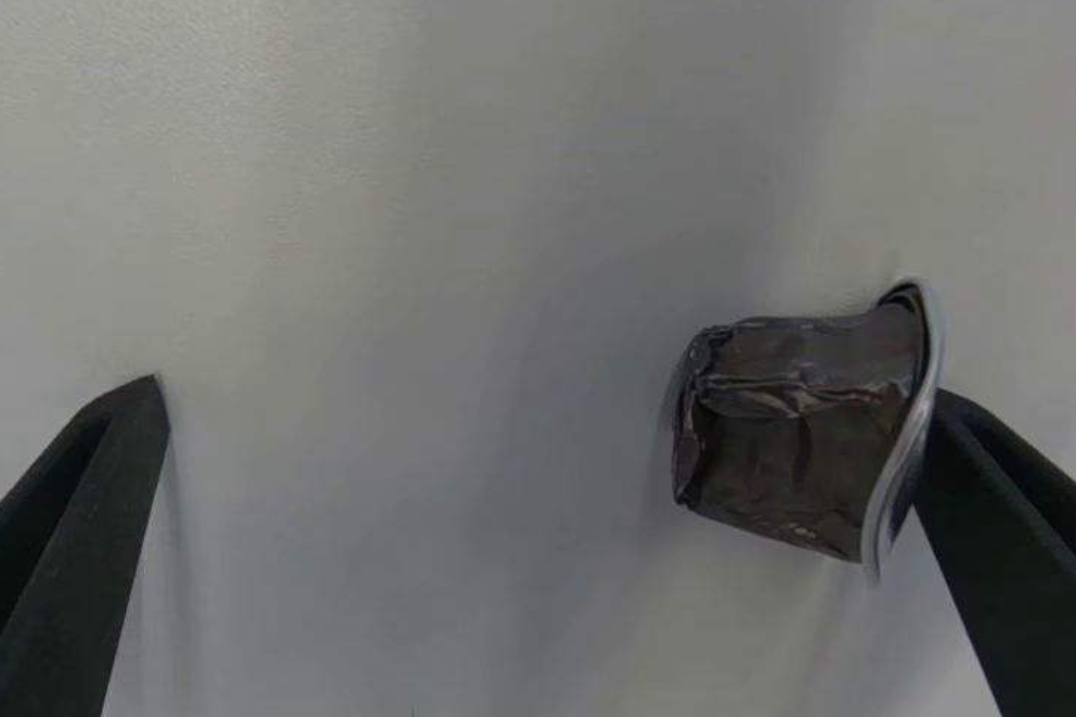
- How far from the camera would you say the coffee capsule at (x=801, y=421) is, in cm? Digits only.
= 10.7
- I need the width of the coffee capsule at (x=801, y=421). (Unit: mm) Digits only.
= 30
